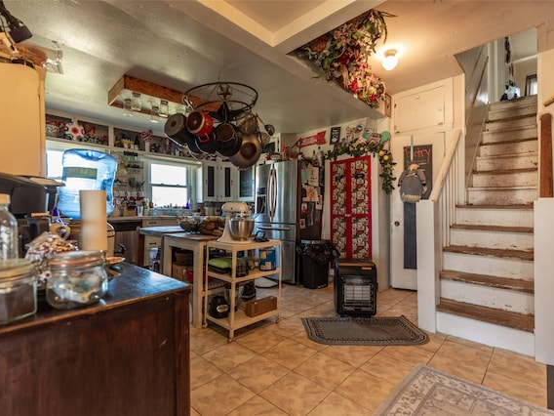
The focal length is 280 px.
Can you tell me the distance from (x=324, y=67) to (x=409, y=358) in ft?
8.39

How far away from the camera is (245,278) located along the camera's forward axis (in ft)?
8.23

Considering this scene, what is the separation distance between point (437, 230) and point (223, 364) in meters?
2.29

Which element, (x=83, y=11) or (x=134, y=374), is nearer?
(x=134, y=374)

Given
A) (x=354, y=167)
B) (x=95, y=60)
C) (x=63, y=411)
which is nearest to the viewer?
(x=63, y=411)

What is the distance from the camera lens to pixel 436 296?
8.59 ft

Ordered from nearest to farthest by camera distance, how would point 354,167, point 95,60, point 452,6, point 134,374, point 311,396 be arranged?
1. point 134,374
2. point 311,396
3. point 452,6
4. point 95,60
5. point 354,167

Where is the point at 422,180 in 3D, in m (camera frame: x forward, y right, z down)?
(3.62, 1.90, -0.36)

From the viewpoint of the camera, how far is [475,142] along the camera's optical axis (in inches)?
151

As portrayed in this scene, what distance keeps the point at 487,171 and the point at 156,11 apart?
4.01m

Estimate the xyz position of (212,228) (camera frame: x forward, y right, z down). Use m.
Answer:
(3.03, -0.70, 0.23)

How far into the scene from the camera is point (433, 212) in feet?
8.72

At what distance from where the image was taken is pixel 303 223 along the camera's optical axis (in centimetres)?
431

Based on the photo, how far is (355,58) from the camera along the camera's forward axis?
263 cm

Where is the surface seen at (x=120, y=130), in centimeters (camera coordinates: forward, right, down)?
(504, -282, -140)

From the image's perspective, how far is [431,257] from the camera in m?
2.60

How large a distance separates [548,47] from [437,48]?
120 cm

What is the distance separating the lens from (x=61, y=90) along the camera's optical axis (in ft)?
11.5

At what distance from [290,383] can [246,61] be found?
2.64 m

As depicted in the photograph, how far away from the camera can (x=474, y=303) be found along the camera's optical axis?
8.47 feet

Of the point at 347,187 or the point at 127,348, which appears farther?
the point at 347,187

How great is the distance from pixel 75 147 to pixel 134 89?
2.45 m

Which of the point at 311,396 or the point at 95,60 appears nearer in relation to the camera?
the point at 311,396
